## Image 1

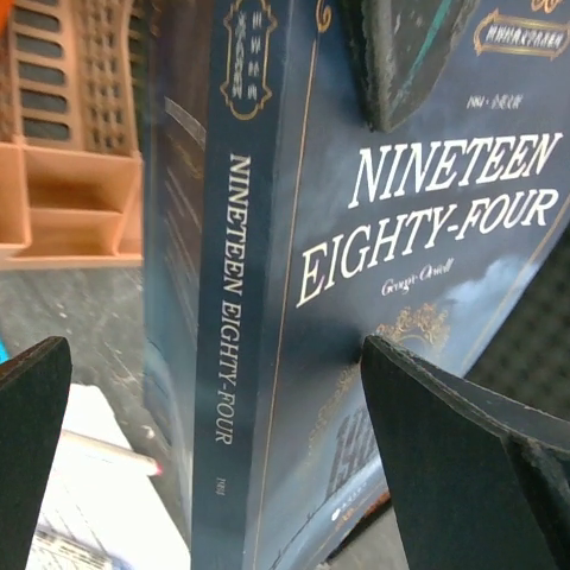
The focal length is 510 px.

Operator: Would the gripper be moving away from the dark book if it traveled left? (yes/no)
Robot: Yes.
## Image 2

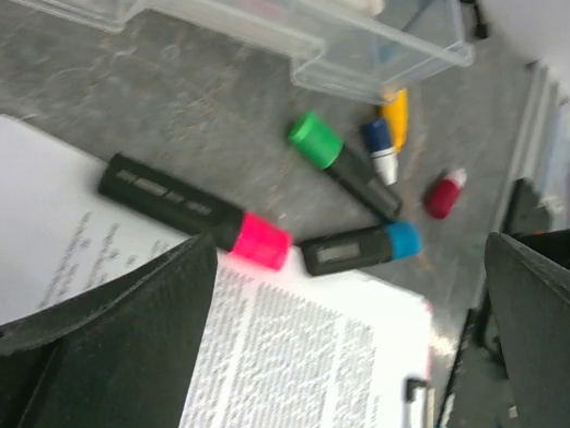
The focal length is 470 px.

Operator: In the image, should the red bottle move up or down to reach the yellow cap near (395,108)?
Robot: Up.
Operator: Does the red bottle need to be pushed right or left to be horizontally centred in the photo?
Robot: Left.
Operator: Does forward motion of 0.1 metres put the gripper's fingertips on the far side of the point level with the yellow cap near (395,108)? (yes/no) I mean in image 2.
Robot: No.
